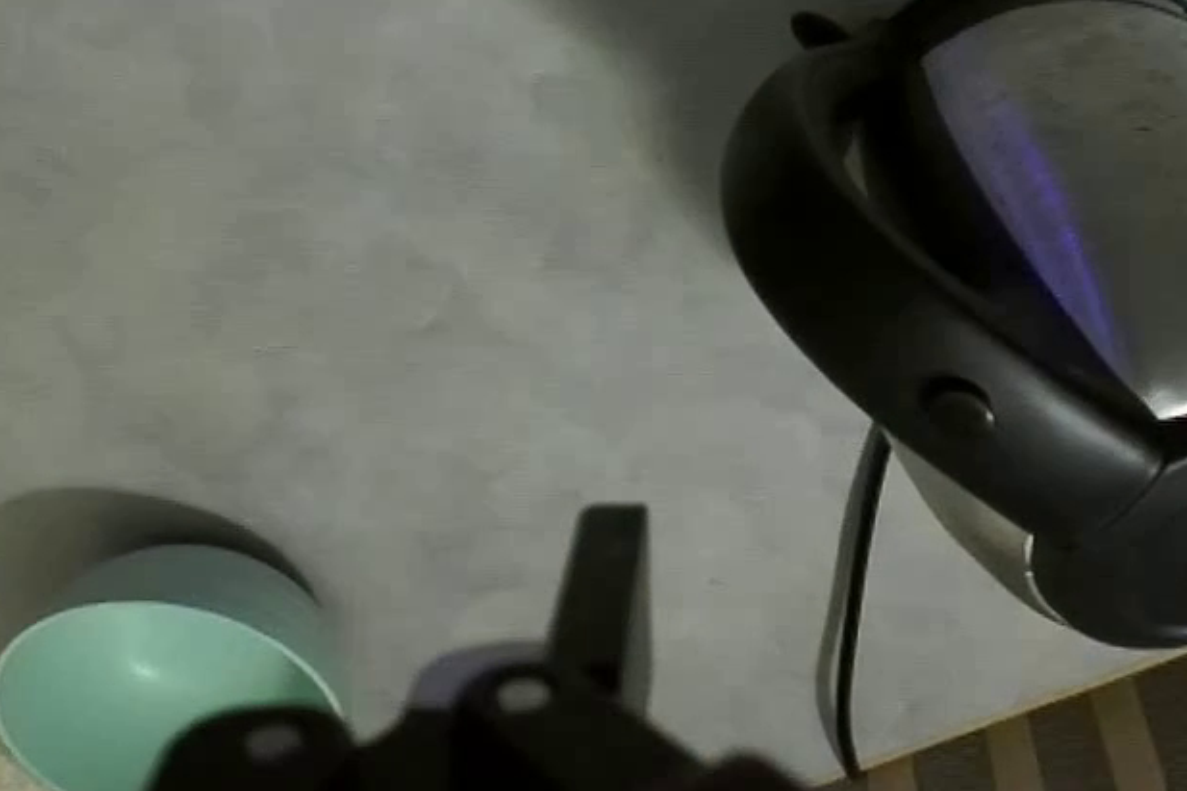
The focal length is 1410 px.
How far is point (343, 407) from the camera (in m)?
0.600
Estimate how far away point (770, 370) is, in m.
0.595
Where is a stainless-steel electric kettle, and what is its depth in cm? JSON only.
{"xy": [1180, 218], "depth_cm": 37.5}
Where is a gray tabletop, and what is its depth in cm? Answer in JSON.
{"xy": [276, 181], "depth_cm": 53.7}
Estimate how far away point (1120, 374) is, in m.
0.349
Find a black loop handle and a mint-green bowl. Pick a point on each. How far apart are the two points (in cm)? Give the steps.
Black loop handle: at (872, 305), depth ≈ 33.4 cm
Mint-green bowl: at (133, 680), depth ≈ 65.2 cm
Difference across the image ≈ 35.4 cm
Depth difference = 65.2 - 33.4 = 31.8 cm
Total distance = √(difference across the image² + depth difference²) = √(35.4² + 31.8²) = 47.6 cm
